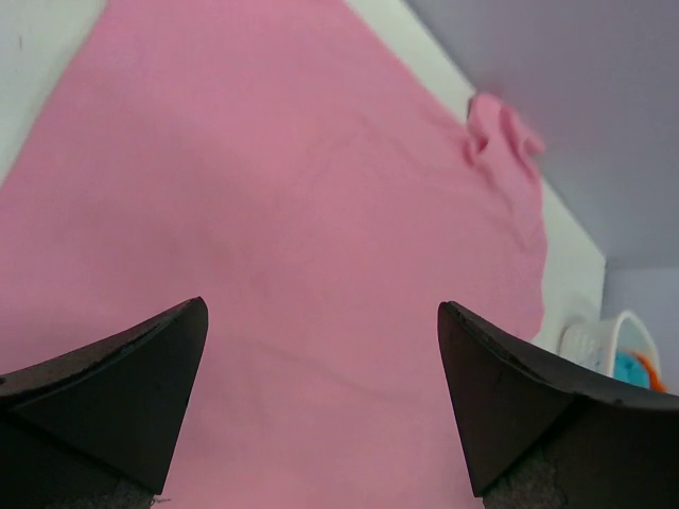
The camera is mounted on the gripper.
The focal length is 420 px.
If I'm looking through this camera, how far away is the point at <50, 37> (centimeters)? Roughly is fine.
25cm.
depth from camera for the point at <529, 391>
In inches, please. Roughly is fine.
3in.
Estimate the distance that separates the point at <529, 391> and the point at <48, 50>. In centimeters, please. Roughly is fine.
31cm.
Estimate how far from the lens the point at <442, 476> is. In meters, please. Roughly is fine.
0.46m.
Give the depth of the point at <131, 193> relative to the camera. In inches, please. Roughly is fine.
11in.
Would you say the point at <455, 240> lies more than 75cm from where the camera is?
No.
